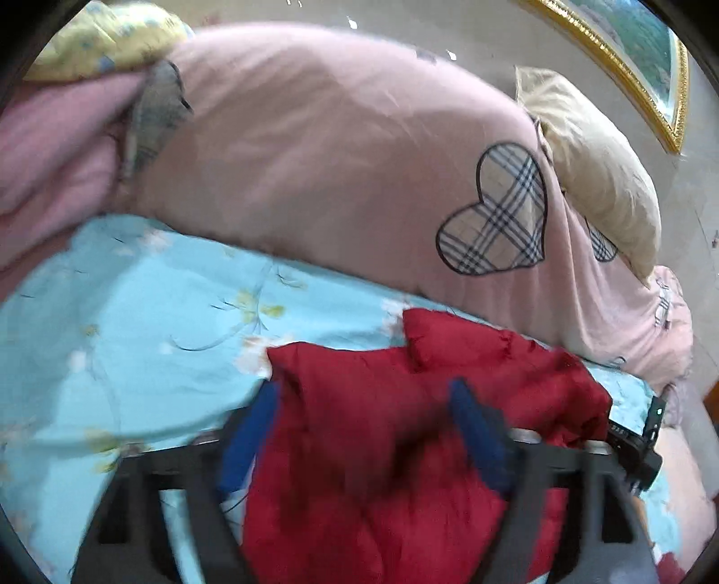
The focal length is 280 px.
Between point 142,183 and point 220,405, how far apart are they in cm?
36.2

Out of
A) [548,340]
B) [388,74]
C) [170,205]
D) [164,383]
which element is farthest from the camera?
[548,340]

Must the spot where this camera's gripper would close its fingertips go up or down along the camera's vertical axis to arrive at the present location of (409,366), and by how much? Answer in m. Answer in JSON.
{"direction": "down", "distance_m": 0.040}

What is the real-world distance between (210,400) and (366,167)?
31.1cm

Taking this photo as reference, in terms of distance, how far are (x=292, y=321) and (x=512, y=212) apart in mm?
331

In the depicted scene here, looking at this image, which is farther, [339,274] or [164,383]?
[339,274]

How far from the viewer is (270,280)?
14.08 inches

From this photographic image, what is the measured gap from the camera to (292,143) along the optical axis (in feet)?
0.97

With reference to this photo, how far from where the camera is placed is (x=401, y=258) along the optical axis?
0.38 metres

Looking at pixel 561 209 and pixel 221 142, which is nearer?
pixel 221 142

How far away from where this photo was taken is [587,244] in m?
0.39

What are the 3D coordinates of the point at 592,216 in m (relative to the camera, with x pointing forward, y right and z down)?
(0.384, 0.442, -0.166)

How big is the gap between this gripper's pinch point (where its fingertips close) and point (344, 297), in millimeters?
253

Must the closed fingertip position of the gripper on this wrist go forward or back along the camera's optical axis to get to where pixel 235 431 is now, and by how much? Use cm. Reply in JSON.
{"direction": "back", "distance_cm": 5.8}

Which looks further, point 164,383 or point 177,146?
point 177,146

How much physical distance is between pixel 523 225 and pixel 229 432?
16.45 inches

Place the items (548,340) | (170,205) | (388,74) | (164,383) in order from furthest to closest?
(548,340)
(170,205)
(388,74)
(164,383)

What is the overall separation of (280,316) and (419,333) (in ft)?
0.56

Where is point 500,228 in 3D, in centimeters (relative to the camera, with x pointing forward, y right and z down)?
(35.6, 19.7, -10.6)

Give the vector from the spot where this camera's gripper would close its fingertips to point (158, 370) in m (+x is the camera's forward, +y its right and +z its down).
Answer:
(0.100, -0.210, 0.035)

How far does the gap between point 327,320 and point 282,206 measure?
6.16 inches

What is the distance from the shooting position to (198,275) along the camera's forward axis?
328mm

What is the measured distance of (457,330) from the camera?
0.33 metres

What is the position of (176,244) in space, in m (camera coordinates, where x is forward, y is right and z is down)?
(0.338, -0.268, -0.085)

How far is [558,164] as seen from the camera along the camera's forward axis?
334 mm

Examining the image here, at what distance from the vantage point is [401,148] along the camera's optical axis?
299 mm

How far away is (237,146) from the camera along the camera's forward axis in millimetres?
295
